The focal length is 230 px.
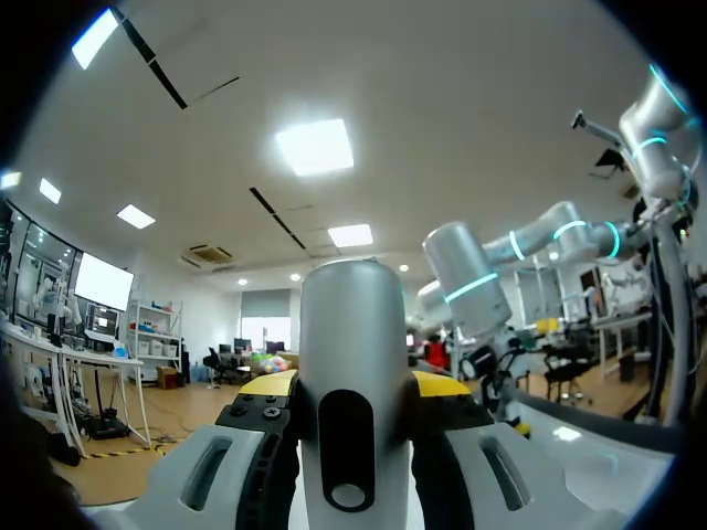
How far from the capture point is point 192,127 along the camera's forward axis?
135.8 cm

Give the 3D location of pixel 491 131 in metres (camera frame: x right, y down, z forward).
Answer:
(1.259, -1.349, 1.674)

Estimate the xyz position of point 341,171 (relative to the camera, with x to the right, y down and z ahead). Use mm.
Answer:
(-180, -1060, 2284)

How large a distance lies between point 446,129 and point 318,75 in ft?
3.980

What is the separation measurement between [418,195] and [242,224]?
8.026 ft

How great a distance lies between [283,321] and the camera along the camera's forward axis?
18.701ft

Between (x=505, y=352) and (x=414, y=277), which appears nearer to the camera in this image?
(x=505, y=352)

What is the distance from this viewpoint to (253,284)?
17.866 ft

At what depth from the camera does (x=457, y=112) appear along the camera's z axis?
1.526 meters

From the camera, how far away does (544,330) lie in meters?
3.374

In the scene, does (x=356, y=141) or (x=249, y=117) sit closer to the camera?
(x=249, y=117)

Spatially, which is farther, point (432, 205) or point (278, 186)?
point (432, 205)

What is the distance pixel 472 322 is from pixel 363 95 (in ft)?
5.973

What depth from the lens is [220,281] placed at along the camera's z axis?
5.021m

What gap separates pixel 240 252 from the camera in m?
3.899

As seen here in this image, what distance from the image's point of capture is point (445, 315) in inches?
20.22

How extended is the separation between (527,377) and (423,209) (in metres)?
2.531

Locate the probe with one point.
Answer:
[351, 366]
